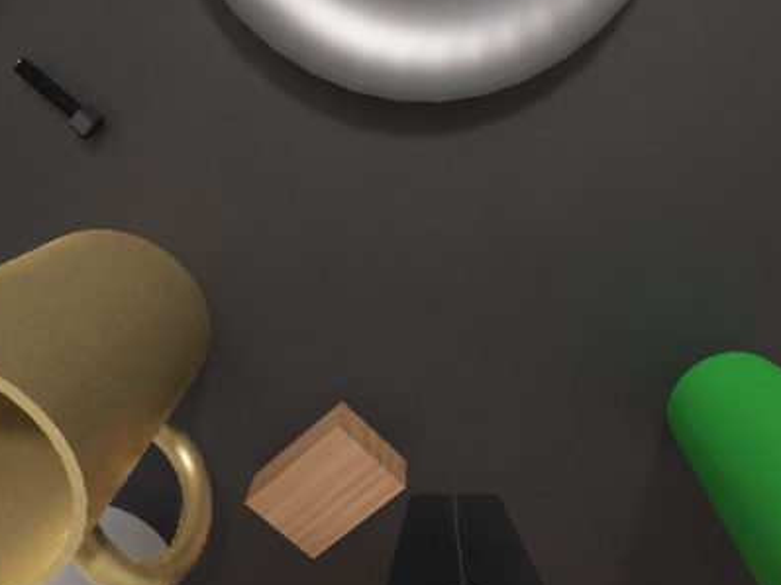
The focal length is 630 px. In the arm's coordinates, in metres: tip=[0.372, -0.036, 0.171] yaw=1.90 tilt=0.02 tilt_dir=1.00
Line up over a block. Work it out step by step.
Block: pixel (326, 481)
Where the gripper would land: (428, 308)
Error right in the image ≈ -0.038 m
Error up in the image ≈ -0.063 m
Image right, in the arm's axes = (cos(yaw), sin(yaw)) = (cos(1.90), sin(1.90)) = (-0.323, 0.946)
Image up, in the arm's axes = (-sin(yaw), cos(yaw)) = (-0.946, -0.323)
Move = error right × image right + error up × image up = -0.038 × (-0.323, 0.946) + (-0.063) × (-0.946, -0.323) = (0.072, -0.016) m
Goal = tip + move = (0.372, -0.036) + (0.072, -0.016) = (0.444, -0.052) m
Distance to move = √(0.072² + (-0.016)²) = 0.074 m
Lined up before the move (within 0.02 m)? 0.074 ≥ 0.02, so no
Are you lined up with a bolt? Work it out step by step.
Bolt: pixel (57, 97)
Where the gripper would land: (428, 308)
Error right in the image ≈ -0.120 m
Error up in the image ≈ 0.074 m
Image right, in the arm's axes = (cos(yaw), sin(yaw)) = (cos(1.90), sin(1.90)) = (-0.323, 0.946)
Image up, in the arm's axes = (-sin(yaw), cos(yaw)) = (-0.946, -0.323)
Move = error right × image right + error up × image up = -0.120 × (-0.323, 0.946) + 0.074 × (-0.946, -0.323) = (-0.031, -0.137) m
Goal = tip + move = (0.372, -0.036) + (-0.031, -0.137) = (0.341, -0.173) m
Distance to move = √((-0.031)² + (-0.137)²) = 0.140 m
Lined up (within 0.02 m)? 0.140 ≥ 0.02, so no
